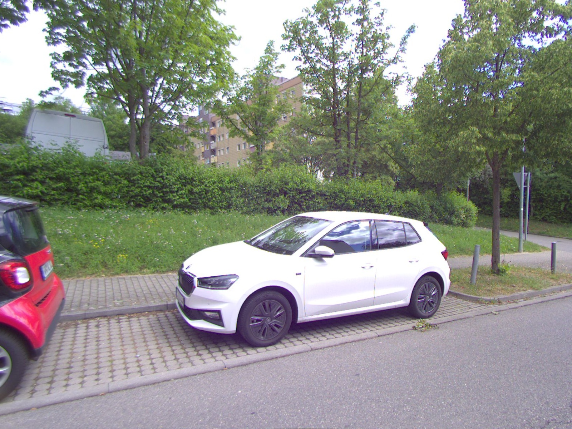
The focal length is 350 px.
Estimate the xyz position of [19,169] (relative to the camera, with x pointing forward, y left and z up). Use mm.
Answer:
(8504, 6119, 987)

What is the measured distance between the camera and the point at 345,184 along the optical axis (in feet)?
44.8

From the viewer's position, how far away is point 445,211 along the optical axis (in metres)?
17.3

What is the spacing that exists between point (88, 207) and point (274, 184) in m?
5.51

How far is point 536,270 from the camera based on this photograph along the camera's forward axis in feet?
27.4

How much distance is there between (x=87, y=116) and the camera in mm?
10533

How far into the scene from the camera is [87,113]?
34.7ft

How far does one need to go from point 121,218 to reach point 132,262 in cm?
182

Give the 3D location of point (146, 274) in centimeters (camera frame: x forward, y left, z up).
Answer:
(656, 253, -105)

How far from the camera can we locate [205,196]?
428 inches

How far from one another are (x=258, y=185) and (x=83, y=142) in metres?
5.12

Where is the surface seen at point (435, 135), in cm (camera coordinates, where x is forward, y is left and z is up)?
(809, -353, 178)

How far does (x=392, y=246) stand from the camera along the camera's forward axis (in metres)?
4.80

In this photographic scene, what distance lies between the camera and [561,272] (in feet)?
26.8

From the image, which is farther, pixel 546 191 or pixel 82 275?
pixel 546 191

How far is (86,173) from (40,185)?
0.97 m

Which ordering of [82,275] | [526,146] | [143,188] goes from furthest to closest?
[143,188] → [526,146] → [82,275]

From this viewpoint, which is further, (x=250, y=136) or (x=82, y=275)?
(x=250, y=136)

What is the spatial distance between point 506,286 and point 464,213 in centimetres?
1282

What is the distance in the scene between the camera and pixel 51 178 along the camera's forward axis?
8773 mm

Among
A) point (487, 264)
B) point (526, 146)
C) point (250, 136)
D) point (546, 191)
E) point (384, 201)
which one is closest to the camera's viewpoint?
point (526, 146)

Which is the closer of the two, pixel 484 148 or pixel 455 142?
pixel 455 142

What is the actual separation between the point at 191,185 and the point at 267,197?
8.91ft
